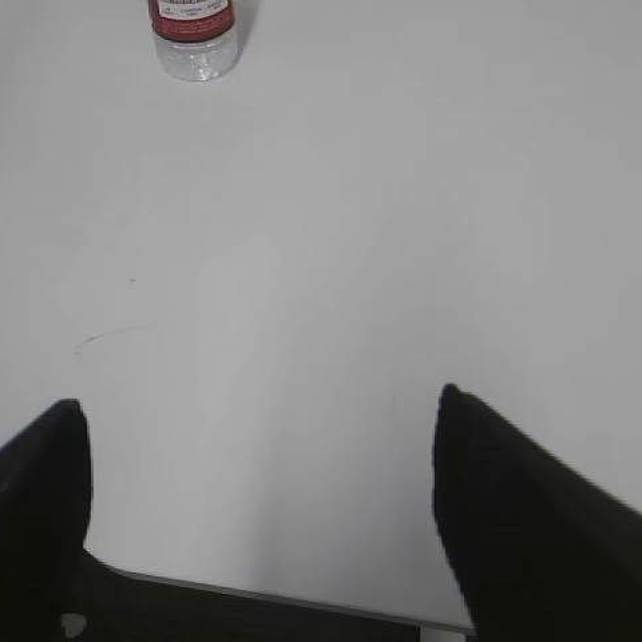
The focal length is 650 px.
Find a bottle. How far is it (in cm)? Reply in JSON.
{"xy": [194, 30], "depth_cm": 45.6}
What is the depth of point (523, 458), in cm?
8.9
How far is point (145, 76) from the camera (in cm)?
50.8
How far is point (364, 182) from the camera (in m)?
0.44
